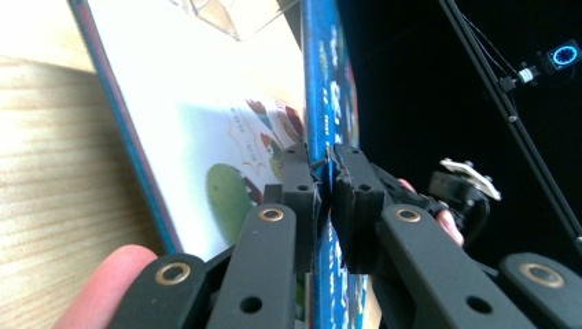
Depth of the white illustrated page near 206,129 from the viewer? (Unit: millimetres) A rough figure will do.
~202 millimetres
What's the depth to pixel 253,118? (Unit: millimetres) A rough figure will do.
~272 millimetres
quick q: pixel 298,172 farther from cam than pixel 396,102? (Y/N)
N
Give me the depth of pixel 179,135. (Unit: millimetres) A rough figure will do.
~175 millimetres
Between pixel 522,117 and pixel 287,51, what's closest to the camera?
pixel 287,51
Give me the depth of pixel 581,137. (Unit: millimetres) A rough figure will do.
~1041 millimetres
